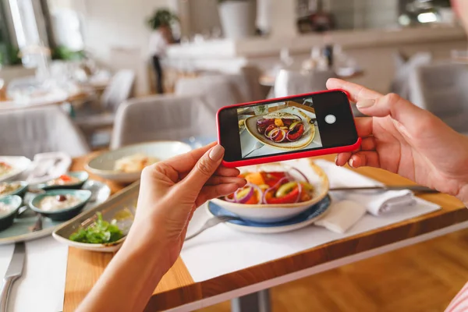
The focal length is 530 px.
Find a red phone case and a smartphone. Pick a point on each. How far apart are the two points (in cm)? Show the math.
Red phone case: pixel (285, 156), depth ≈ 50.7 cm
Smartphone: pixel (287, 129), depth ≈ 52.9 cm
Offset across the image ≈ 2.8 cm
Depth offset = 52.9 - 50.7 = 2.2 cm
Straight-line distance = sqrt(offset across the image^2 + depth offset^2) = sqrt(2.8^2 + 2.2^2) = 3.6 cm
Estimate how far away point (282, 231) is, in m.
0.552
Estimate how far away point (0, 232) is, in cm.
59.2
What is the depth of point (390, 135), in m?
0.593
